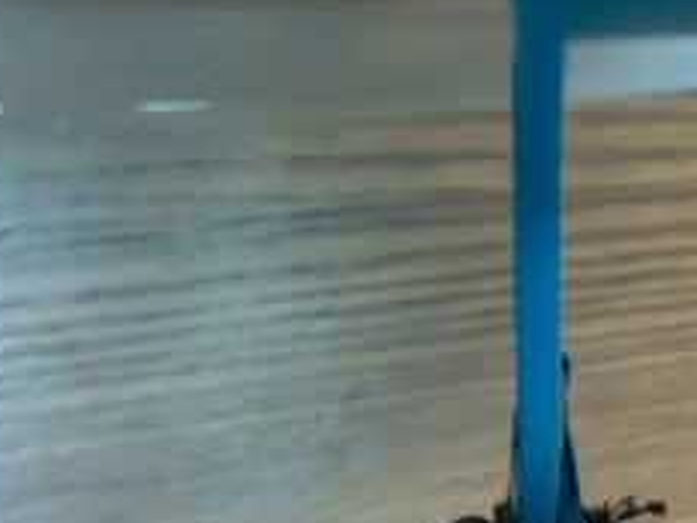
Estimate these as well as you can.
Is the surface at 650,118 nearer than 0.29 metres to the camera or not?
Yes
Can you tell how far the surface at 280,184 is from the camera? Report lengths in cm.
Roughly 15.6 centimetres
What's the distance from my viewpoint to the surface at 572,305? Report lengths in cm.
Roughly 17.9 centimetres
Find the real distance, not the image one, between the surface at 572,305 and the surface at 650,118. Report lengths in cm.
Roughly 3.9 centimetres
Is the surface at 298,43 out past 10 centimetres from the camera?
Yes
